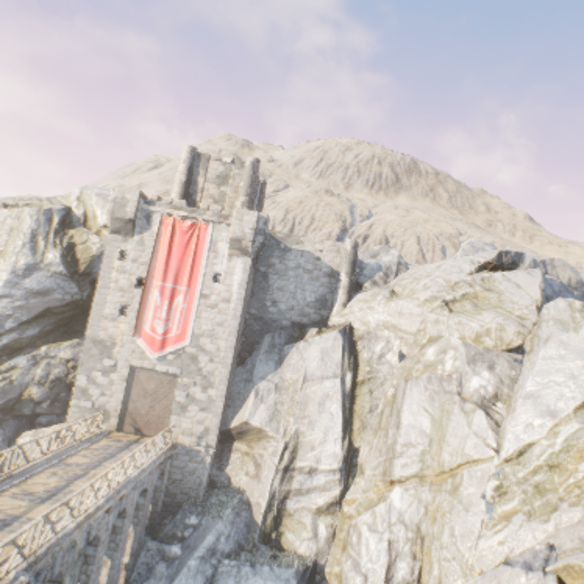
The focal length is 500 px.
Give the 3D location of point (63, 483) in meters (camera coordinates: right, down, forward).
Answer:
(-9.41, 7.96, 22.43)

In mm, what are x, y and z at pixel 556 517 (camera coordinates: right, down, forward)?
(9627, 8169, 17546)

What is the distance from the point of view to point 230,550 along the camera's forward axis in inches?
1072

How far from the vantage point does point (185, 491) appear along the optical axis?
31321mm

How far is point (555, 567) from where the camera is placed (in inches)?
562

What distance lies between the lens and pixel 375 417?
2869 centimetres

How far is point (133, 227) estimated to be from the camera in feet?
106

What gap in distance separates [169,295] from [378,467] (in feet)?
52.7

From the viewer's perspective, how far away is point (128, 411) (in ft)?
105

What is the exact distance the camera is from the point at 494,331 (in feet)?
87.8

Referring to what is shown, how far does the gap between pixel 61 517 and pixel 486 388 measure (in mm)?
18195

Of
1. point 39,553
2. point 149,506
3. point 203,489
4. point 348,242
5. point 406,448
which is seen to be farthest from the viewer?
point 348,242

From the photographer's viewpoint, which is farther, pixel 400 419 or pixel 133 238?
pixel 133 238

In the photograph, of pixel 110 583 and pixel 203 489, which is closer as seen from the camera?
pixel 110 583

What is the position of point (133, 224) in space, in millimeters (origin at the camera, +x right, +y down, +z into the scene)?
(-9706, -4284, 32234)

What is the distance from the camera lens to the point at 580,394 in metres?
19.8

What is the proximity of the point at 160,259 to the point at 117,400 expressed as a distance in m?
8.87

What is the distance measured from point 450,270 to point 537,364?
11.9m

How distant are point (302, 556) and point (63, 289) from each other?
21.7m

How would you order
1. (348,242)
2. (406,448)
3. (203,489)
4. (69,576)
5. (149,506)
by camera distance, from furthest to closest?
(348,242), (203,489), (149,506), (406,448), (69,576)

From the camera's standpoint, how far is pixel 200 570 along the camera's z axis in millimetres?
26492

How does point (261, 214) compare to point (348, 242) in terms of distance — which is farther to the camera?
point (348, 242)

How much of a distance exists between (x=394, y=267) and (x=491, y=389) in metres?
14.0
